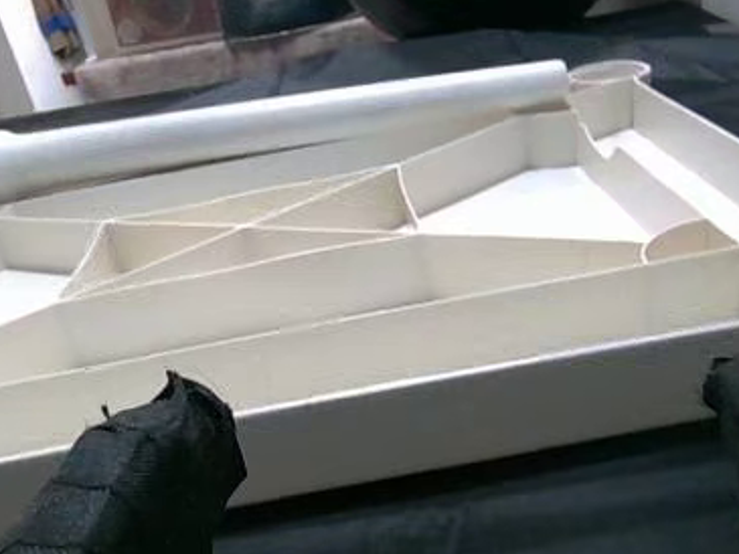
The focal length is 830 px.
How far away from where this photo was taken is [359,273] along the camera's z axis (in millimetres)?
310

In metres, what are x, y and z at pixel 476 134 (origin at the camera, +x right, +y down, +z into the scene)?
(0.058, -0.076, 0.447)

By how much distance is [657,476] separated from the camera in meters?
0.219

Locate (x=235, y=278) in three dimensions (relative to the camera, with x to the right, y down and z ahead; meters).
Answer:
(-0.049, 0.001, 0.310)

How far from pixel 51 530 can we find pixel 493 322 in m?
0.193

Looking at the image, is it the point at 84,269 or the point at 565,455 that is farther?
the point at 84,269

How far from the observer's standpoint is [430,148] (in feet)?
1.504

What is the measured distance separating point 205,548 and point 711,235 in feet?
0.719

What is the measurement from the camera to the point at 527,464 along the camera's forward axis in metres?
0.232

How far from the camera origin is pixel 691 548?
0.640 feet

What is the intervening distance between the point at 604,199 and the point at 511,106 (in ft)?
0.301

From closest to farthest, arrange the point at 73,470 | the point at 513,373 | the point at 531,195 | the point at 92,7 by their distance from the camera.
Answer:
the point at 73,470 < the point at 513,373 < the point at 531,195 < the point at 92,7

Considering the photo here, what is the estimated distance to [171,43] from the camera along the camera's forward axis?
46.45 inches

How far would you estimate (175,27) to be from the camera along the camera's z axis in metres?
1.171

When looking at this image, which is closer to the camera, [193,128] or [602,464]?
[602,464]

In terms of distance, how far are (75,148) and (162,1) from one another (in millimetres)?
742

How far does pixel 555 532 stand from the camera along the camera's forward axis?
0.208 metres

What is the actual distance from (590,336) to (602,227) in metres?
0.128

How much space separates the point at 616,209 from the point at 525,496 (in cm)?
20.2

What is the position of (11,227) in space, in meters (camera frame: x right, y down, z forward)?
(-0.193, -0.026, 0.461)

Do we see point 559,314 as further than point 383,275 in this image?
No

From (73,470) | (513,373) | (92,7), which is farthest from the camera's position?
(92,7)

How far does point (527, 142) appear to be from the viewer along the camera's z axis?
0.455 metres
